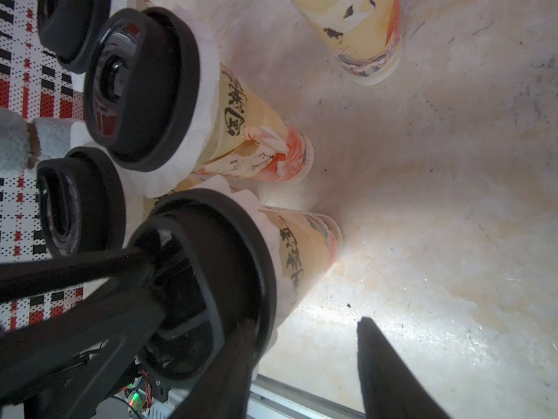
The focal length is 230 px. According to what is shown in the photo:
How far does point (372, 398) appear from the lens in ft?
0.252

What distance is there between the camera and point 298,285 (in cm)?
13.8

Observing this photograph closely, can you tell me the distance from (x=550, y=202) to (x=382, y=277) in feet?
0.479

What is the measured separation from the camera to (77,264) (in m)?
0.103

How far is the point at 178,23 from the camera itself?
12.9 cm

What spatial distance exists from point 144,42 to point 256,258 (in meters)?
0.111

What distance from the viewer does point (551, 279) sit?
0.532 feet

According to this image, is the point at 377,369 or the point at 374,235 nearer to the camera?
the point at 377,369

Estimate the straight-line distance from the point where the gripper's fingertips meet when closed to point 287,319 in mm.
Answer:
214

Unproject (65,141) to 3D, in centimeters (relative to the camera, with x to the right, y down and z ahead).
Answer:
(-37.7, -11.3, 45.8)

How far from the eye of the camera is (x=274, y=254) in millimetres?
117

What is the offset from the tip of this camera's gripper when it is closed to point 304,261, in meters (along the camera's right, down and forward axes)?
(0.006, -0.019, 0.053)

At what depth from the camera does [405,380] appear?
0.061 meters

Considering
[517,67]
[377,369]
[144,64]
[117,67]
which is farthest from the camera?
[517,67]

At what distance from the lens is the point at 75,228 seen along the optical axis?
17.3cm

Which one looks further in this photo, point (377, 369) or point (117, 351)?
point (117, 351)

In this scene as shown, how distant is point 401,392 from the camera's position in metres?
0.058

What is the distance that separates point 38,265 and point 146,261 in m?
0.034

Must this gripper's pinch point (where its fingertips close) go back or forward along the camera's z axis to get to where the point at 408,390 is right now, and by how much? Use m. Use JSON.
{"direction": "back", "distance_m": 0.037}

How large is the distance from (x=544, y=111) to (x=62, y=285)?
322mm

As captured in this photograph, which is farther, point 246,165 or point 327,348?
point 327,348

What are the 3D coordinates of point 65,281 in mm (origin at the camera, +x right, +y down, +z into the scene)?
(-82, 26, 101)

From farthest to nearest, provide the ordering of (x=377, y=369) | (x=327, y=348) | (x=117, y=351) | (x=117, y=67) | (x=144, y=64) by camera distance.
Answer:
1. (x=327, y=348)
2. (x=117, y=67)
3. (x=144, y=64)
4. (x=117, y=351)
5. (x=377, y=369)

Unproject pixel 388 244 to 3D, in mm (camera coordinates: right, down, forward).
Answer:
(113, 34, 230)

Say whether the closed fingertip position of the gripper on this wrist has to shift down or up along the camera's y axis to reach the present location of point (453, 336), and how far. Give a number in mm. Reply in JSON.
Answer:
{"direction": "down", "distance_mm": 57}

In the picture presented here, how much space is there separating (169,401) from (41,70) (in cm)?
73.8

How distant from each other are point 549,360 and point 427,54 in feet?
0.870
